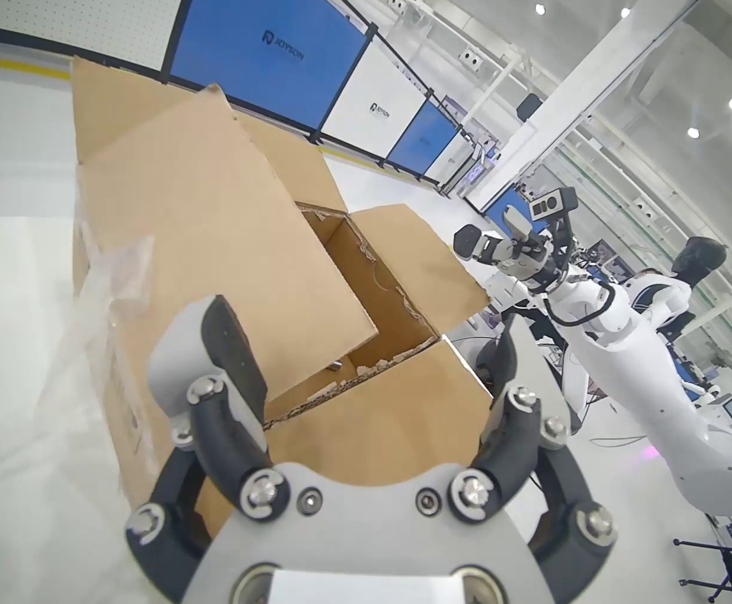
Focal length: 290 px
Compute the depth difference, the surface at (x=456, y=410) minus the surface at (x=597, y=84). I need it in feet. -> around -16.9 ft
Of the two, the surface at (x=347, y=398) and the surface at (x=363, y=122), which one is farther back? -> the surface at (x=363, y=122)
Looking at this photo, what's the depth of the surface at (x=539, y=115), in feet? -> around 20.1 ft
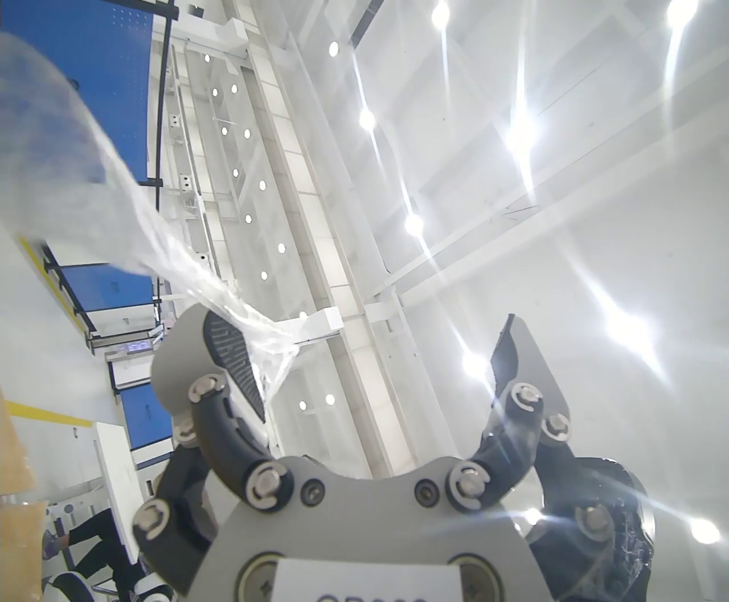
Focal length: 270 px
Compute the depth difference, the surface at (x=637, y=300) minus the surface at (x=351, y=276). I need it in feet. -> around -9.1 ft
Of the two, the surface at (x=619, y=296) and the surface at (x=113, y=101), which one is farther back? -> the surface at (x=619, y=296)
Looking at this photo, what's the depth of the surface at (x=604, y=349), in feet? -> around 13.5 ft
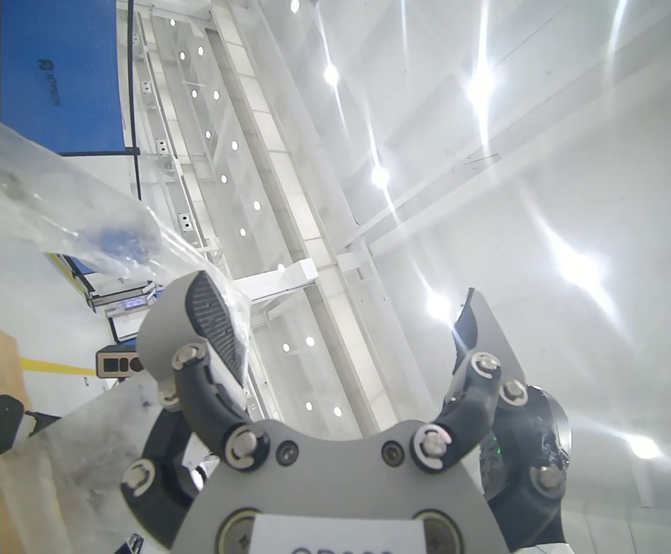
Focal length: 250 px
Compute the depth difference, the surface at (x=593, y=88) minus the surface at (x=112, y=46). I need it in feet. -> around 7.0 ft
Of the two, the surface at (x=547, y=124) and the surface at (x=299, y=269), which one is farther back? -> the surface at (x=299, y=269)
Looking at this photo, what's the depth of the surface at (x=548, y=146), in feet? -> around 14.2 ft
